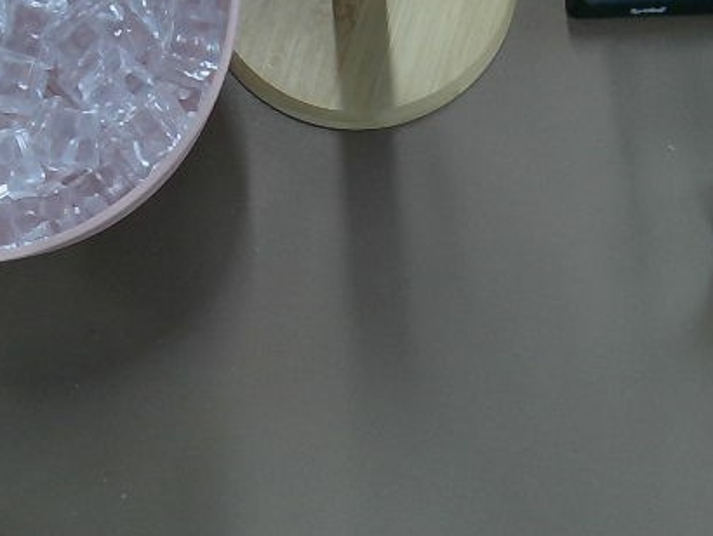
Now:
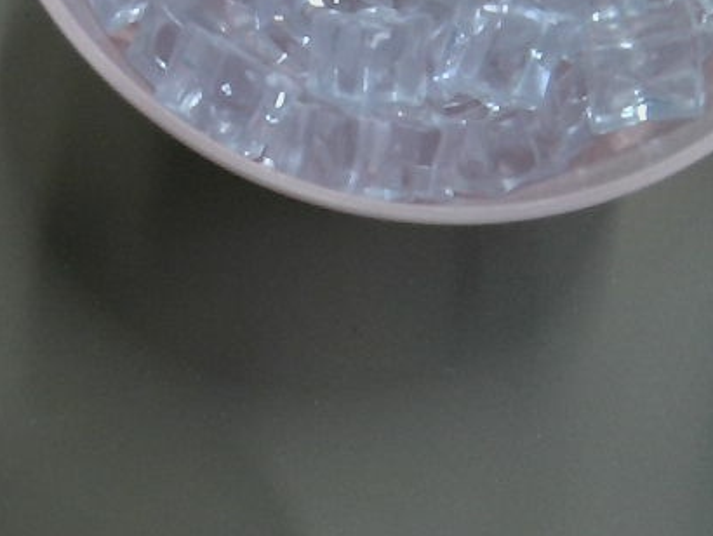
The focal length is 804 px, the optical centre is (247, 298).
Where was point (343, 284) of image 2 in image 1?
[78, 302]
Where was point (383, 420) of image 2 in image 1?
[125, 385]
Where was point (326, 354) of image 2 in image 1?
[76, 351]
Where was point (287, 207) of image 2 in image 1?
[29, 261]
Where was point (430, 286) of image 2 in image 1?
[136, 288]
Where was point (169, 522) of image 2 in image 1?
out of view
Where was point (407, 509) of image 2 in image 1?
[155, 441]
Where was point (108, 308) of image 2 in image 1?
out of view
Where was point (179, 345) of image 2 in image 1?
out of view
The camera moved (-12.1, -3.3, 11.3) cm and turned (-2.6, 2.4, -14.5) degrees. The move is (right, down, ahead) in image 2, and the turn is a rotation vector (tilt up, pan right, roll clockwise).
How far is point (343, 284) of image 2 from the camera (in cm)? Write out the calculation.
Same point in image 1: (78, 302)
Lens distortion: small
Without the rotation = (78, 302) rotated by (2.6, -2.4, 14.5) degrees = (52, 219)
Parallax in x = 52 - 343 = -291 px
Pixels from centre = 52 - 247 = -195 px
Depth = (focal length * move right - pixels from centre * move ahead) / parallax = (804 * (-12.1) - (-195) * 11.3) / (-291) = (-9728.4 - (-2203.5)) / (-291) = -7524.9 / (-291) = 25.9 cm
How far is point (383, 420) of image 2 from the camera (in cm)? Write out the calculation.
Same point in image 1: (125, 385)
Lens distortion: small
Without the rotation = (125, 385) rotated by (2.6, -2.4, 14.5) degrees = (78, 311)
Parallax in x = 78 - 383 = -305 px
Pixels from centre = 78 - 247 = -169 px
Depth = (focal length * move right - pixels from centre * move ahead) / parallax = (804 * (-12.1) - (-169) * 11.3) / (-305) = (-9728.4 - (-1909.7)) / (-305) = -7818.7 / (-305) = 25.6 cm
